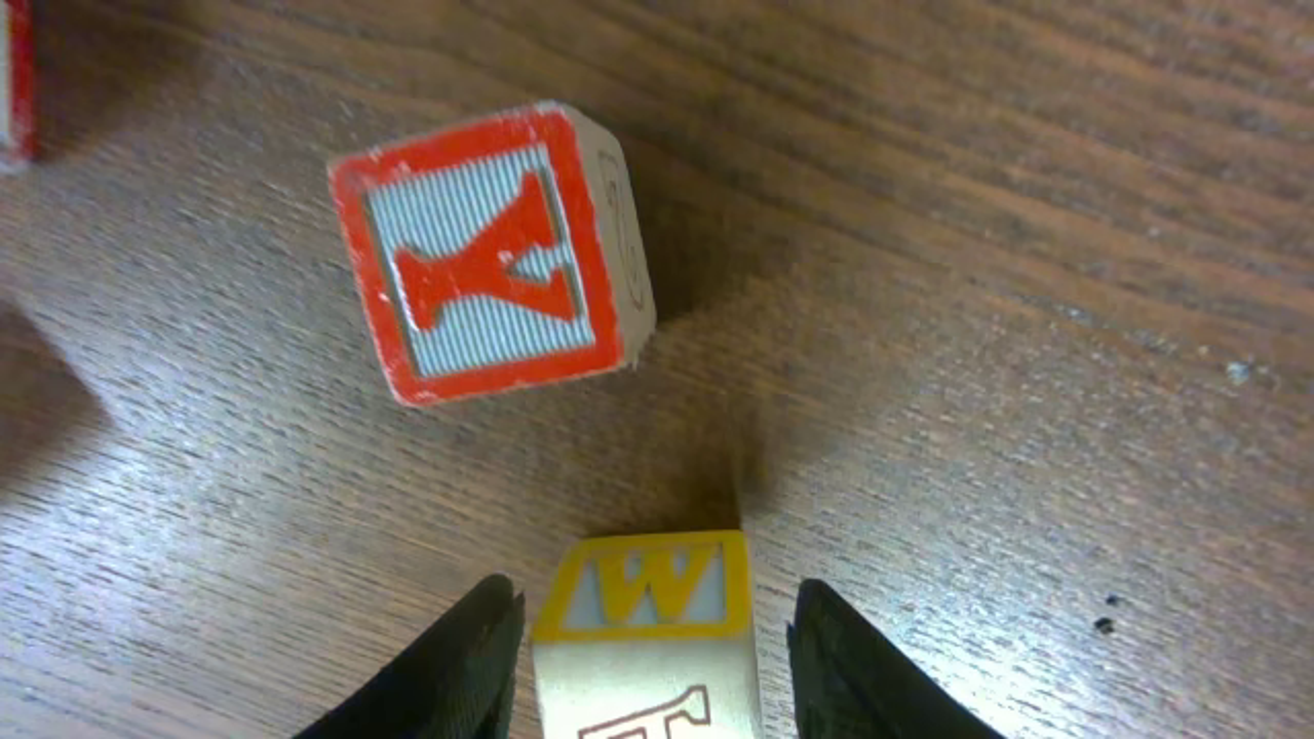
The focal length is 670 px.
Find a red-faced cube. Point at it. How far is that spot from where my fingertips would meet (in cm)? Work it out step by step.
Where the fingertips would meet: pixel (649, 612), depth ≈ 9.5 cm
Red-faced cube: pixel (485, 206), depth ≈ 7.3 cm
Forward = object depth - fingertip depth = 7.3 - 9.5 = -2.2 cm
Right of the fingertips ≈ -1.8 cm
Down from the fingertips ≈ -5.3 cm
Straight-line distance = sqrt(forward^2 + right^2 + down^2) = sqrt((-2.2)^2 + (-1.8)^2 + (-5.3)^2) = 6.0 cm
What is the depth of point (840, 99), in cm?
9.6
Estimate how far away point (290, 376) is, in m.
0.116
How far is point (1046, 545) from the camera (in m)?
0.106
